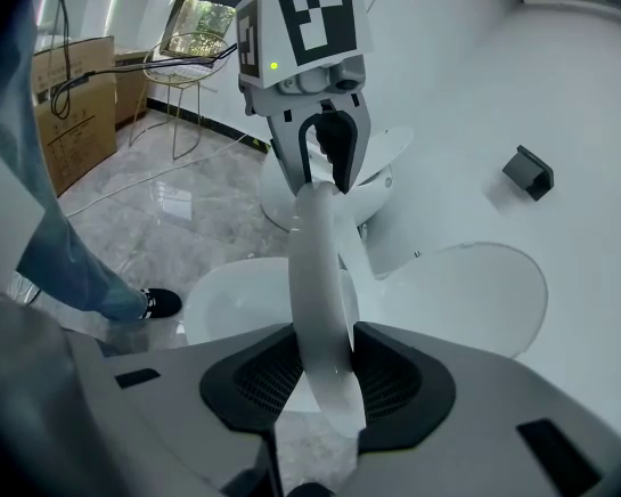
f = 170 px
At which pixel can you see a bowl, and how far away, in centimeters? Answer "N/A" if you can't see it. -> [231, 293], 35.7 centimeters
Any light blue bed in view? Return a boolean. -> false
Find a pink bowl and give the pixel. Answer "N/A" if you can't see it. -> N/A
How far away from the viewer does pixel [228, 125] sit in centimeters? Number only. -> 121.2
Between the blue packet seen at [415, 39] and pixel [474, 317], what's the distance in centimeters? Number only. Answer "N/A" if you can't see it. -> N/A
